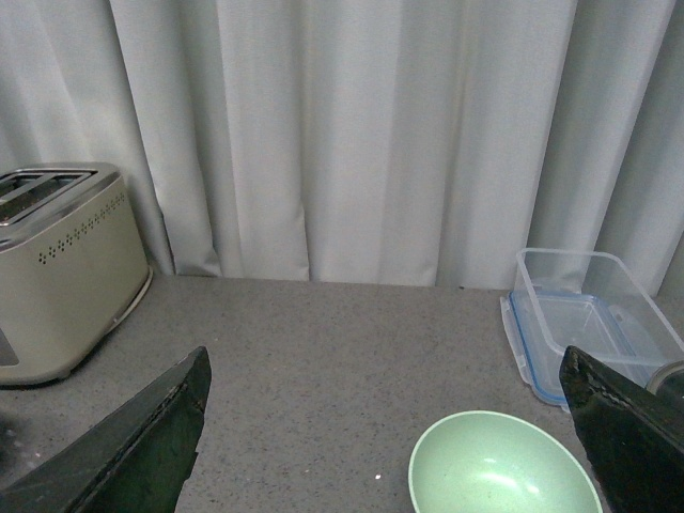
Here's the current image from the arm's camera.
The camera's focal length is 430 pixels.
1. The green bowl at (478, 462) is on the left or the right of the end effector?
right
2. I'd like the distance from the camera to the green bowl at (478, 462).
~369 millimetres
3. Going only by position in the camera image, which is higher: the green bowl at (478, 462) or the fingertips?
the fingertips
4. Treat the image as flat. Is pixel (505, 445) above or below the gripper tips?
below
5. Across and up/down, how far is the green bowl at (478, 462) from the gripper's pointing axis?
110 millimetres to the right and 266 millimetres down
